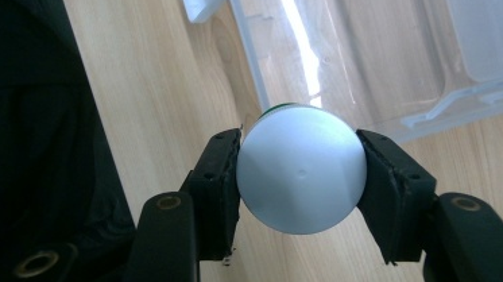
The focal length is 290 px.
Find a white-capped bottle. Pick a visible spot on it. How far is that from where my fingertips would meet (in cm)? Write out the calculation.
Where the fingertips would meet: at (295, 150), depth: about 11.2 cm
White-capped bottle: at (300, 167), depth: about 8.7 cm
Forward = object depth - fingertip depth = 8.7 - 11.2 = -2.5 cm
Right of the fingertips: about 0.0 cm
Down from the fingertips: about 0.4 cm
Total distance = sqrt(forward^2 + right^2 + down^2) = sqrt((-2.5)^2 + 0.0^2 + 0.4^2) = 2.5 cm
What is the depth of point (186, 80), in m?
0.278
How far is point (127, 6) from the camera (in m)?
0.276
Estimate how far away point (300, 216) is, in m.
0.089
